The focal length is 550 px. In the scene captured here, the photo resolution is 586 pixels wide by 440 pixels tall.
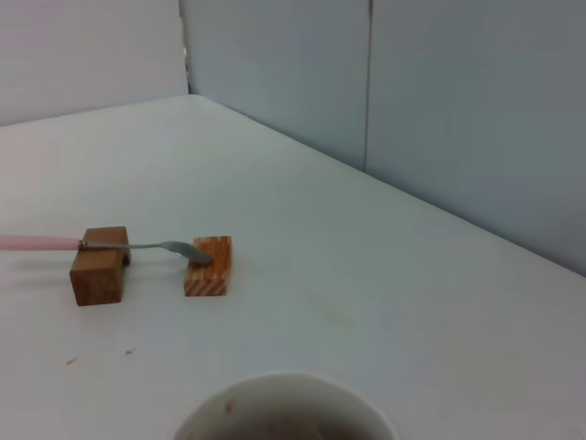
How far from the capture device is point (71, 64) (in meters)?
0.74

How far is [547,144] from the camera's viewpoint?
419 mm

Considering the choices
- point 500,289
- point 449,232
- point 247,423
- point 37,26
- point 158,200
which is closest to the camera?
point 247,423

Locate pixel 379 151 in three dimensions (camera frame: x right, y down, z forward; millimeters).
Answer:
(83, -72, 572)

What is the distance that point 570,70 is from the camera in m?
0.39

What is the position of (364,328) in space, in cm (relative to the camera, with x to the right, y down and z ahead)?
(4.3, 7.0, 36.5)

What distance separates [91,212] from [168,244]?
139 millimetres

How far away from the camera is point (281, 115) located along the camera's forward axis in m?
0.69

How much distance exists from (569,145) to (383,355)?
0.684ft

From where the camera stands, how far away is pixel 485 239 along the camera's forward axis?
467 millimetres

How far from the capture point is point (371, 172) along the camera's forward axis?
59.2 cm

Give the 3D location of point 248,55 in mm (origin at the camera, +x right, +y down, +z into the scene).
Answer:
(-64, -210, 706)

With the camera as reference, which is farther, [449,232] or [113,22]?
[113,22]

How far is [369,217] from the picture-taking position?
50.1cm

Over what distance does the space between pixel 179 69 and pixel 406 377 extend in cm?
63.5

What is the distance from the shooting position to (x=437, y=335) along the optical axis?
0.36 m

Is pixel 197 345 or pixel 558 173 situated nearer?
pixel 197 345

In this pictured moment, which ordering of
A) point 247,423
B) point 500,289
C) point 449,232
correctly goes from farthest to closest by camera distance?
point 449,232, point 500,289, point 247,423

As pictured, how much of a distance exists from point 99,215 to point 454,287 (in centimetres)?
31.4

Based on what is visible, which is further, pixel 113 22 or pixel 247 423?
pixel 113 22

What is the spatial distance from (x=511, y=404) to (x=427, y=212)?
0.754 feet

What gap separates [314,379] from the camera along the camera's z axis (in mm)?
321

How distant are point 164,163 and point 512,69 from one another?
36.5cm
